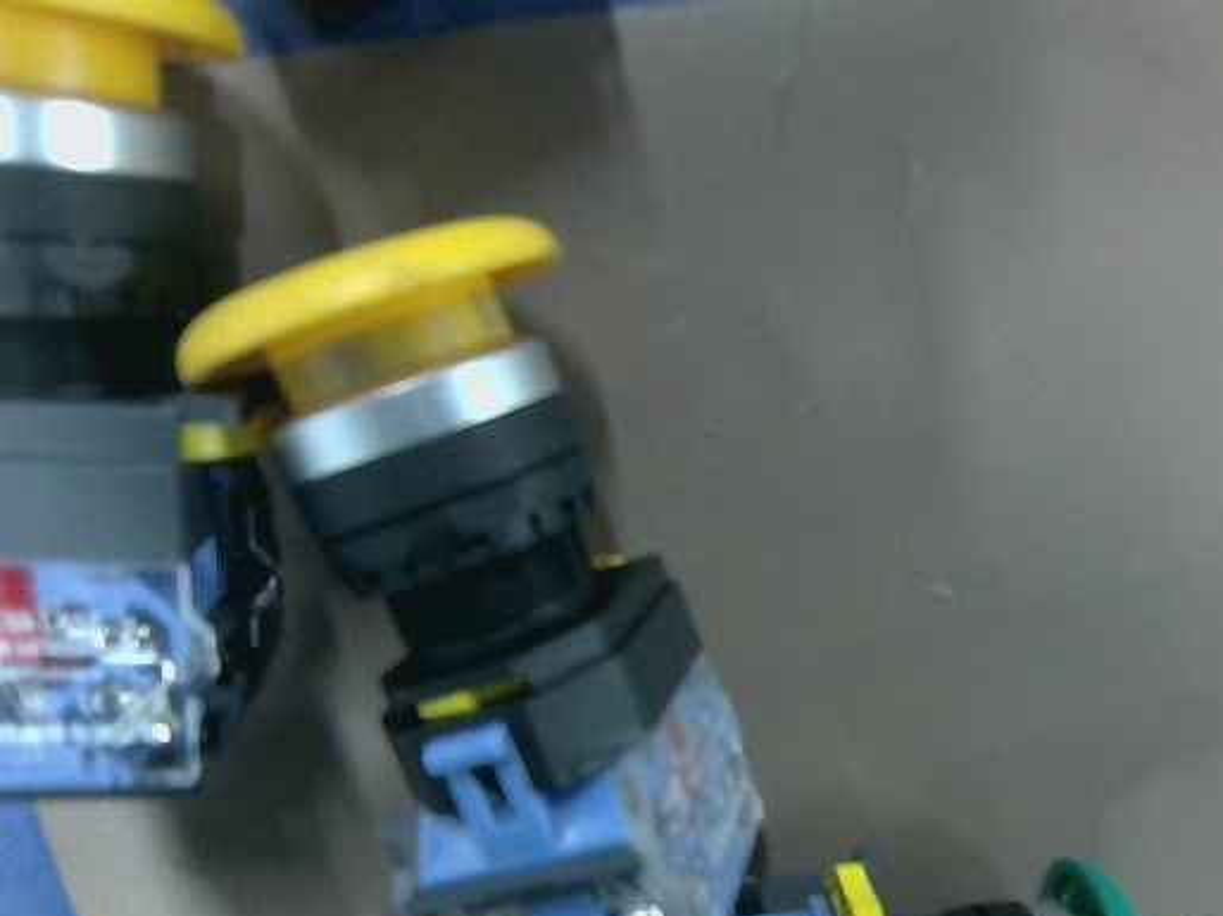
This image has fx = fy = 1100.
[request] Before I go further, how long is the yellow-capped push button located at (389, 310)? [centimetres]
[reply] 4
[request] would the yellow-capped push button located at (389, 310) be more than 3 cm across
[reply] Nope
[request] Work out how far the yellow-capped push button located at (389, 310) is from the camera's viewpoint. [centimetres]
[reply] 10
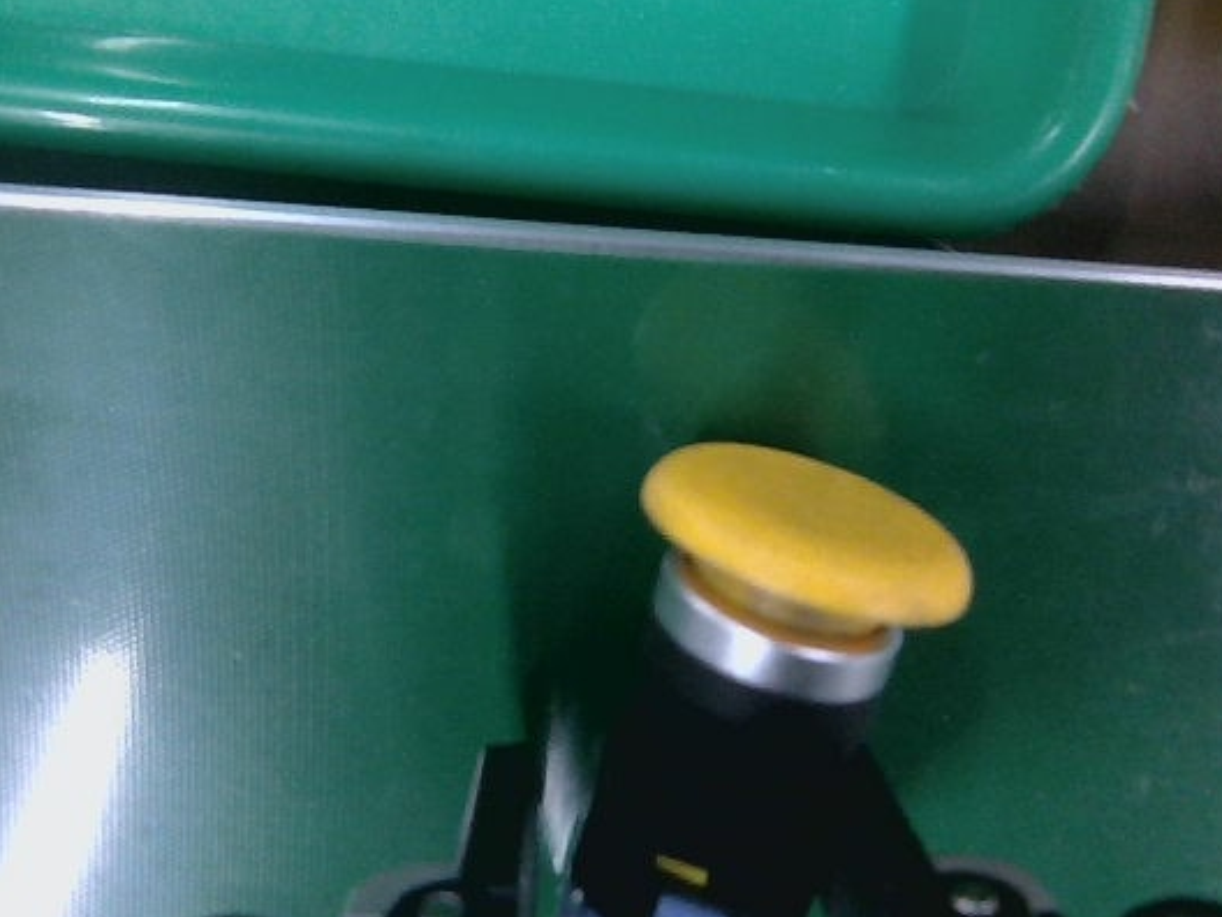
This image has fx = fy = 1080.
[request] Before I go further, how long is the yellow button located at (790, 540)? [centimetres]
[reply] 4
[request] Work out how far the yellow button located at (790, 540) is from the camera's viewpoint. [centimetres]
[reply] 12
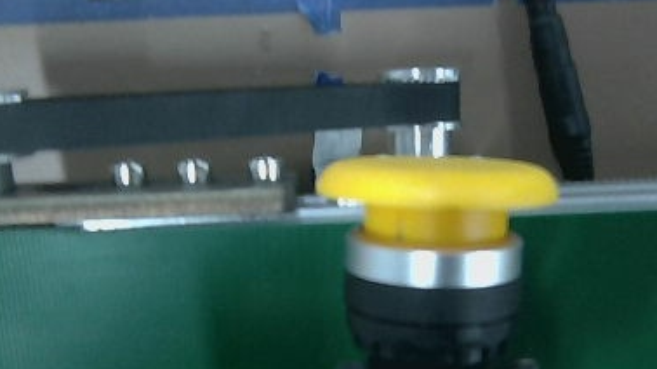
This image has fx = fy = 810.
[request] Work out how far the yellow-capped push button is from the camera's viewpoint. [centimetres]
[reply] 12
